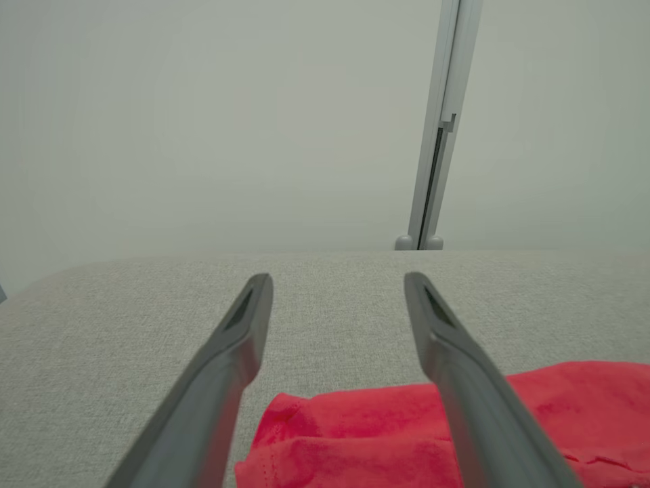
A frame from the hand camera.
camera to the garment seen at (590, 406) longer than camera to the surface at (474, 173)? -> no
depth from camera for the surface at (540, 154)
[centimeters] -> About 68.6 cm from the camera.
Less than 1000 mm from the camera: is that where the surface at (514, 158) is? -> yes
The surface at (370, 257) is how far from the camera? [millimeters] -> That's 412 mm.
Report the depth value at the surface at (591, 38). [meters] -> Its depth is about 0.595 m.
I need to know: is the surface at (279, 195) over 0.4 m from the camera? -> yes
